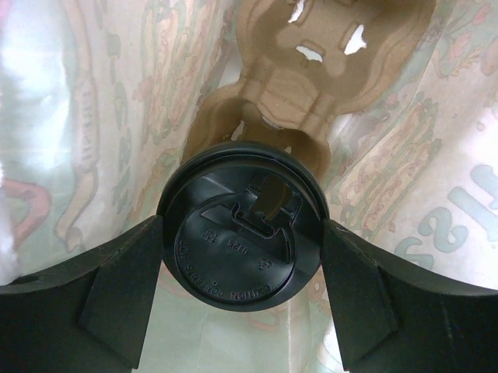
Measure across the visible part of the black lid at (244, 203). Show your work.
Real size ≈ 8.1 cm
Edge pixels: (225, 308), (255, 143)
Size in pixels = √((255 - 225)² + (308 - 143)²) = 168 px
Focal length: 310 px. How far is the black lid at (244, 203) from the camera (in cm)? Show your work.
Depth = focal length · real size / size in pixels = 310 · 8.1 / 168 = 14.9 cm
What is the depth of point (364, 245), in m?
0.10
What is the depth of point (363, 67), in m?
0.19
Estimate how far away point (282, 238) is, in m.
0.14
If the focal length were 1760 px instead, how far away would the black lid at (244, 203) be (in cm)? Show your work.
Depth = focal length · real size / size in pixels = 1760 · 8.1 / 168 = 84.9 cm
